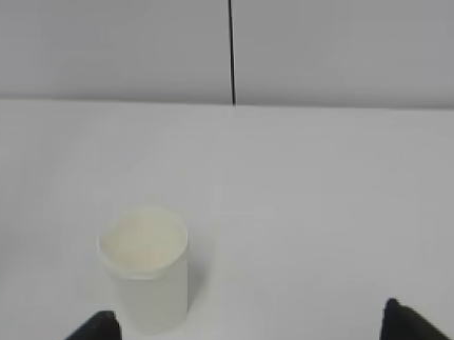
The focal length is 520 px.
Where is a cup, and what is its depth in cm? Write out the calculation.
Location: (142, 250)
Edge pixels: (129, 212), (180, 322)
Apparent size = √((180 − 129)² + (322 − 212)²) = 121 px
Physical size ≈ 10.4 cm
Depth = focal length × physical size ÷ apparent size = 520 × 10.4 ÷ 121 = 44.7 cm
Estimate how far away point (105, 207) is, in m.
0.563
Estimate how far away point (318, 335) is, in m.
0.444
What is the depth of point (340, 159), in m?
0.622
